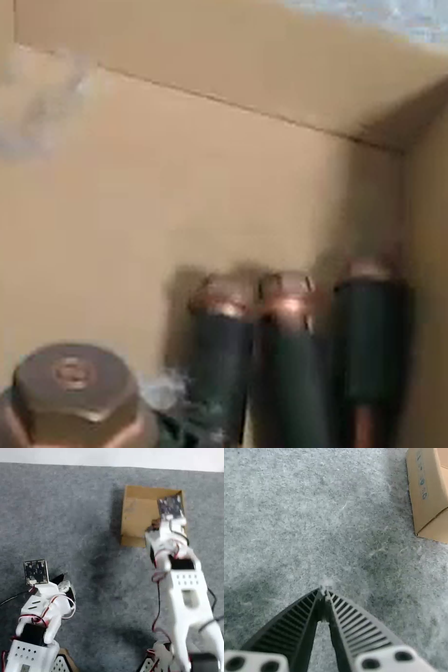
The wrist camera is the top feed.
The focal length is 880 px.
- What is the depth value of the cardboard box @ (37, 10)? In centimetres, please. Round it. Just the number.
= 28
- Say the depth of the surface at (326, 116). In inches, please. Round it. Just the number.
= 12
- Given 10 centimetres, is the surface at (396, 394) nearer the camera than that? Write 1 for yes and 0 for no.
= 0
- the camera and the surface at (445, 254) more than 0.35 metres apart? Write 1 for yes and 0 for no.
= 0
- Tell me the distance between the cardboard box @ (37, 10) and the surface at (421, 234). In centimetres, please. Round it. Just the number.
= 14
